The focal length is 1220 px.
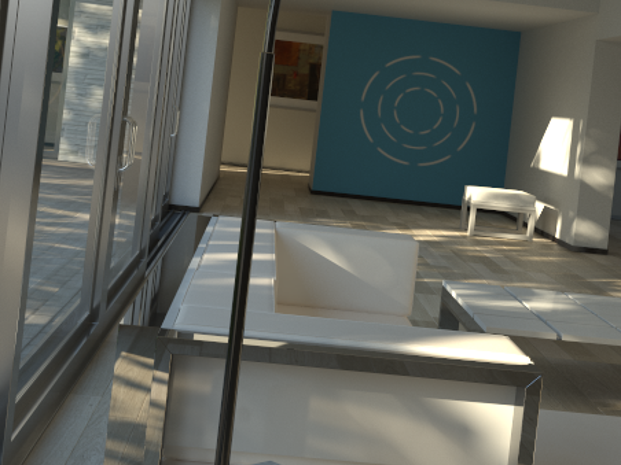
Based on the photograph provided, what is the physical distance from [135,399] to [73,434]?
1.51 meters

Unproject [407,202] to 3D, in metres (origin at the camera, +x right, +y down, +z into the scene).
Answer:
(1.15, -0.36, 14.50)

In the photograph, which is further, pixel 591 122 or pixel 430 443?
pixel 591 122

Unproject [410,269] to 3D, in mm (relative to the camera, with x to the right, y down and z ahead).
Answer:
(369, 135, 4538)

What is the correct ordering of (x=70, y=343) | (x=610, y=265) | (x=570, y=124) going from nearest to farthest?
(x=70, y=343), (x=610, y=265), (x=570, y=124)

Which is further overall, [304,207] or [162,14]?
[304,207]

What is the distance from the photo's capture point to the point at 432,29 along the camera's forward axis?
14281 millimetres

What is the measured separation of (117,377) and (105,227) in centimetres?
267

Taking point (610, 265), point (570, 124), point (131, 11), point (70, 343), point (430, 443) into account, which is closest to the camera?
point (430, 443)

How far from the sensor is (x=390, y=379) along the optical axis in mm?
2545

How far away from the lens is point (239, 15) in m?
18.0

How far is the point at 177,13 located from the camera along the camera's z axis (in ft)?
28.8

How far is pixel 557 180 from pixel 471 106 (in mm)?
2689

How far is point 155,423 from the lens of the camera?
2.45 m

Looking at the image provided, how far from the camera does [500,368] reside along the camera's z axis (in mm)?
2472

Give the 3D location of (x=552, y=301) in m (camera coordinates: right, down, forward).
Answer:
(1.15, 0.32, 5.81)

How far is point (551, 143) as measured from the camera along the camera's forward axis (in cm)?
1231

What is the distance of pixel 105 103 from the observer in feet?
15.9

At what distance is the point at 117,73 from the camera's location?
16.6 ft

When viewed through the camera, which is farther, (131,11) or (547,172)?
(547,172)

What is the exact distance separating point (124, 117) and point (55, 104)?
1.41m

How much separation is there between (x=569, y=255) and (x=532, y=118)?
2932 millimetres

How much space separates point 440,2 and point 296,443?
9495 mm
